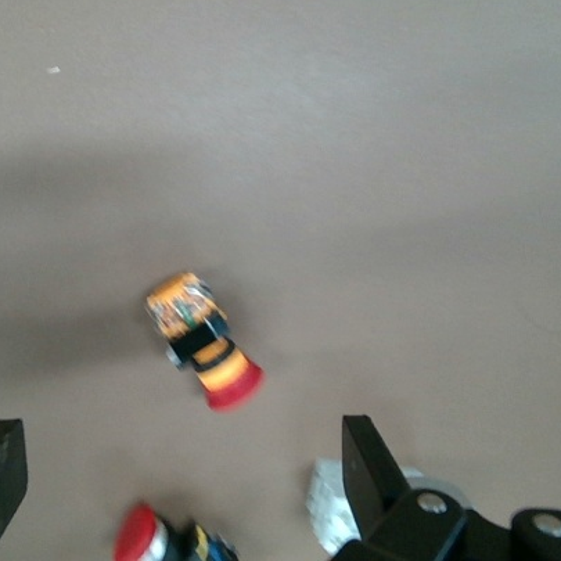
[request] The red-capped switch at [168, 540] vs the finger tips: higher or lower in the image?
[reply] Lower
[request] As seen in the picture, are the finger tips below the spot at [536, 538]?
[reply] No
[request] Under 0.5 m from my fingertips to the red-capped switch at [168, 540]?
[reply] Yes
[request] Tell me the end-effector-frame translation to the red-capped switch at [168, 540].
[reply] Left by 0.019 m, then down by 0.148 m, then forward by 0.146 m
